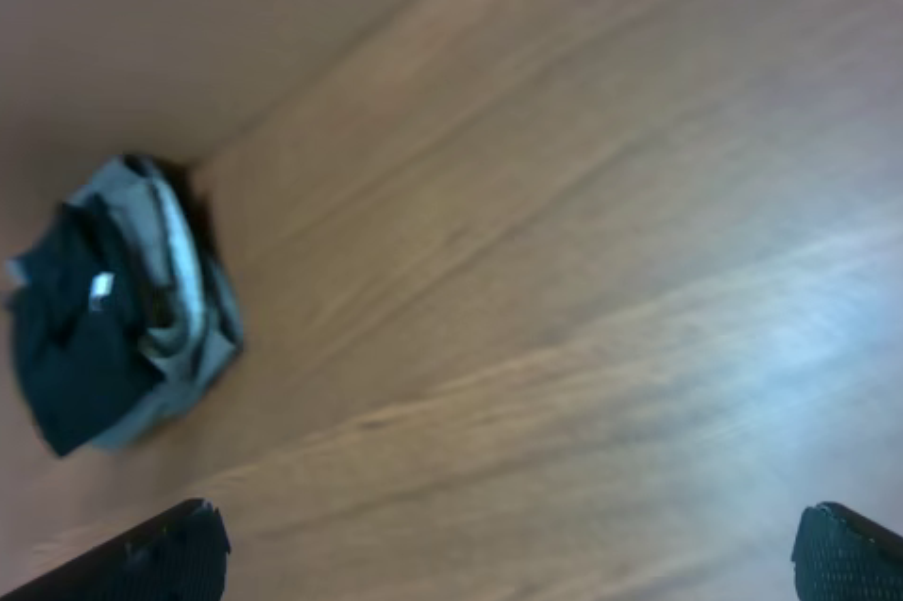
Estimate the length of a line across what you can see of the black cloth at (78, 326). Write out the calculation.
True span ~ 23.5 cm
Edges: (55, 217), (101, 433)
Span in the image = sqrt((101 - 55)**2 + (433 - 217)**2) = 221 px
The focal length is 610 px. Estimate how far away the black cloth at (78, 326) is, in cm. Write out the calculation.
Depth = focal length * true span / span in the image = 610 * 23.5 / 221 = 64.9 cm
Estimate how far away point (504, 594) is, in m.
0.45
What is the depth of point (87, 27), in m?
0.53
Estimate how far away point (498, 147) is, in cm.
51.1
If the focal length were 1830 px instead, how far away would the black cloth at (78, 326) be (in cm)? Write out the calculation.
Depth = focal length * true span / span in the image = 1830 * 23.5 / 221 = 194.6 cm
